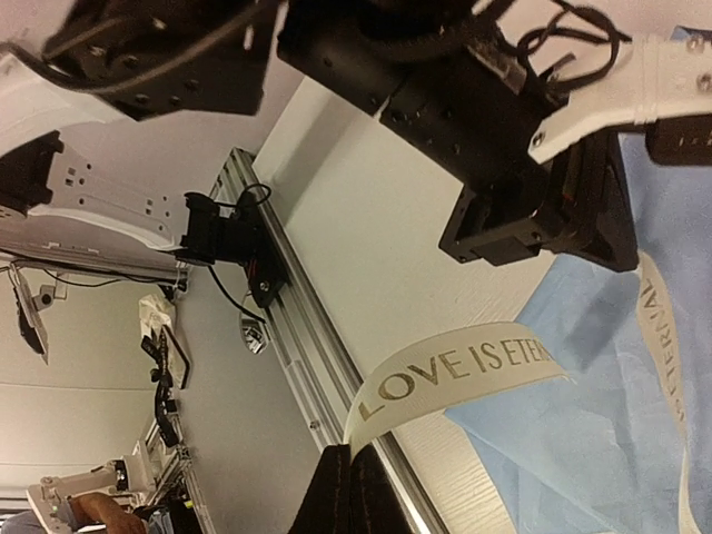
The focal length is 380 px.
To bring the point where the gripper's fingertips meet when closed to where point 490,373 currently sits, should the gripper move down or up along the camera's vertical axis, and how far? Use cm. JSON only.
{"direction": "up", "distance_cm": 2.1}

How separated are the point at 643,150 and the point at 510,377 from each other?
20.0 cm

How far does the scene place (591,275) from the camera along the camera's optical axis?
0.212 m

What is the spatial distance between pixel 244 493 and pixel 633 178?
0.642 m

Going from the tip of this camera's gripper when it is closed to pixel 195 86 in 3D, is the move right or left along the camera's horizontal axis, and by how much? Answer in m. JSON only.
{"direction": "left", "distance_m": 0.055}

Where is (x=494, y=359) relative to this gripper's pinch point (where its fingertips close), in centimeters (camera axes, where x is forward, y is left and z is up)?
(1.1, -4.1, 2.4)

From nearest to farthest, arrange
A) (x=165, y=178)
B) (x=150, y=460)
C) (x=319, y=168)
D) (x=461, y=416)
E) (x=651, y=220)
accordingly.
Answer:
(x=651, y=220)
(x=461, y=416)
(x=319, y=168)
(x=165, y=178)
(x=150, y=460)

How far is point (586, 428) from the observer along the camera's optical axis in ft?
0.646

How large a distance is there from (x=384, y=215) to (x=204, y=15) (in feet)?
1.044

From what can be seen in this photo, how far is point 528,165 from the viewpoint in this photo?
13.2 cm

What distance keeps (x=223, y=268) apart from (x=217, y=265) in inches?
1.08

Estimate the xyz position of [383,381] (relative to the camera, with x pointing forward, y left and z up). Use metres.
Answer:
(0.101, -0.010, -0.031)

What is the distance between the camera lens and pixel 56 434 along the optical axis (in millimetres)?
1313

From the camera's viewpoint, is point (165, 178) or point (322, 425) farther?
point (165, 178)

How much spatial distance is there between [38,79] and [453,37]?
0.516ft

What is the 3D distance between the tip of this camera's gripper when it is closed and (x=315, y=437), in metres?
0.355

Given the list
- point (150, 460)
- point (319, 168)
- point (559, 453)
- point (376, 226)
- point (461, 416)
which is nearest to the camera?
point (559, 453)

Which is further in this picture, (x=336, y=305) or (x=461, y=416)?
(x=336, y=305)

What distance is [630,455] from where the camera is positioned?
17.1 centimetres

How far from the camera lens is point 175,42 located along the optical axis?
98mm

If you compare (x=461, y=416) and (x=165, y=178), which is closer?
(x=461, y=416)

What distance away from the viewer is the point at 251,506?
509mm

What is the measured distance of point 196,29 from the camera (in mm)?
96

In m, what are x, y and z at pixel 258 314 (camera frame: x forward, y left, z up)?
(0.537, 0.128, -0.067)

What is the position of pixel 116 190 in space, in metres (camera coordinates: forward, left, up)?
(0.338, 0.237, 0.079)

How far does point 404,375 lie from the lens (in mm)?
101

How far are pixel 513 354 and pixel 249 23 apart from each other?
0.131 meters
